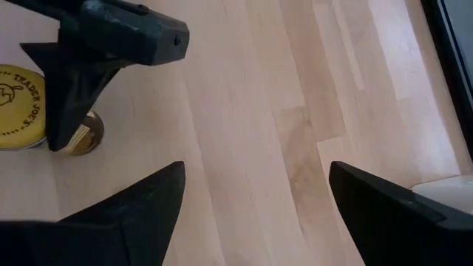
fingers to the yellow-lidded jar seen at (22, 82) how far
=> 14.6 cm
